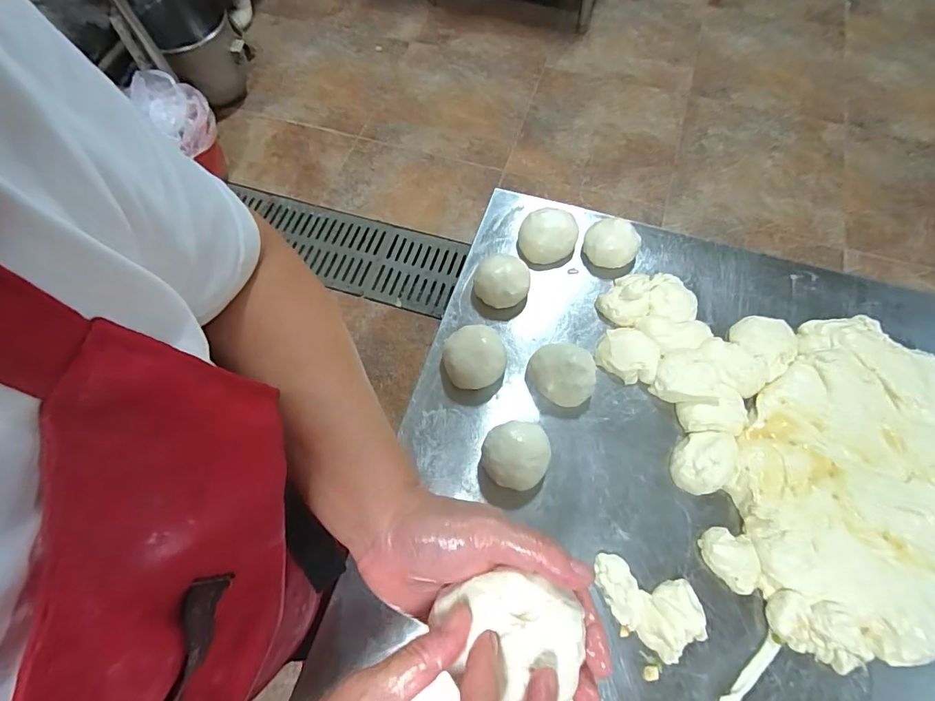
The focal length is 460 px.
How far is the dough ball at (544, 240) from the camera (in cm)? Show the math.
Edge pixels: (517, 236), (578, 236)
Real size ≈ 8.4 cm
Size in pixels = 578 − 517 = 61 px
Distance = focal length × real size / size in pixels = 460 × 8.4 / 61 = 63.3 cm
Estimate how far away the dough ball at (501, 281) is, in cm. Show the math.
Edge pixels: (473, 281), (530, 281)
Real size ≈ 7.7 cm
Size in pixels = 530 − 473 = 57 px
Distance = focal length × real size / size in pixels = 460 × 7.7 / 57 = 62.1 cm
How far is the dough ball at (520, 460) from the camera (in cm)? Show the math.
Edge pixels: (480, 456), (551, 456)
Real size ≈ 7.9 cm
Size in pixels = 551 − 480 = 71 px
Distance = focal length × real size / size in pixels = 460 × 7.9 / 71 = 51.2 cm
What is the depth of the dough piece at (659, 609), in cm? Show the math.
Edge pixels: (598, 553), (703, 641)
Real size ≈ 14.0 cm
Size in pixels = √((703 − 598)² + (641 − 553)²) = 137 px
Distance = focal length × real size / size in pixels = 460 × 14.0 / 137 = 47.0 cm
